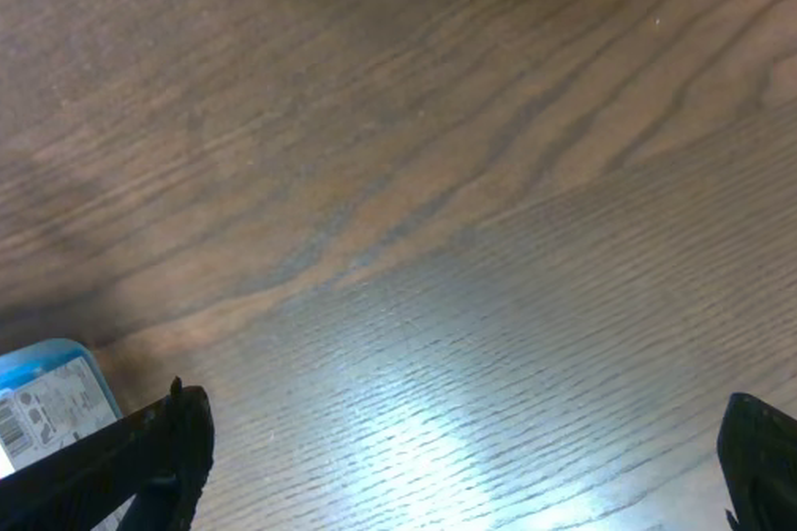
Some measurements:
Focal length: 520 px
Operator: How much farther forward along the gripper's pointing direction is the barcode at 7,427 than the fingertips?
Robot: 85 mm.
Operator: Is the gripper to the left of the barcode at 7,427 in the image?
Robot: No.
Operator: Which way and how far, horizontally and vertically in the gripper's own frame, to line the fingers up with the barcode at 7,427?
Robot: 187 mm to the left, then 83 mm down.
